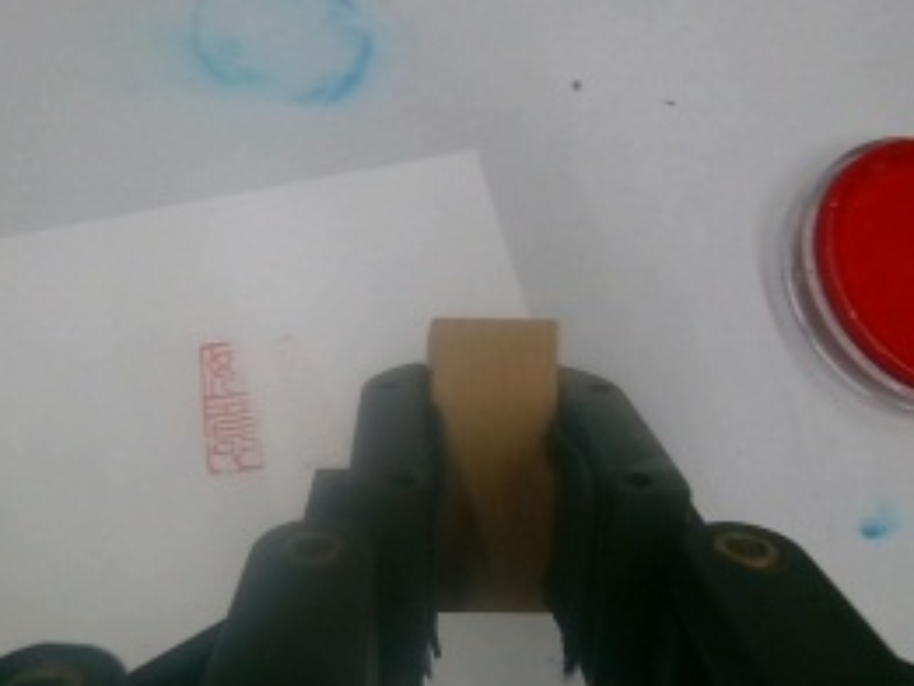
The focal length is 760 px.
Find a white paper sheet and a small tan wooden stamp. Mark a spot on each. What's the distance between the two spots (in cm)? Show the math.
White paper sheet: pixel (99, 568), depth: about 17.0 cm
Small tan wooden stamp: pixel (492, 491), depth: about 9.8 cm
Offset in the image plane: about 8.5 cm
Depth offset = 17.0 - 9.8 = 7.2 cm
Total distance = sqrt(offset in the image plane^2 + depth offset^2) = sqrt(8.5^2 + 7.2^2) = 11.1 cm
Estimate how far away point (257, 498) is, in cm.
17.9
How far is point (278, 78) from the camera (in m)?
0.203
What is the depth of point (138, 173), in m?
0.191
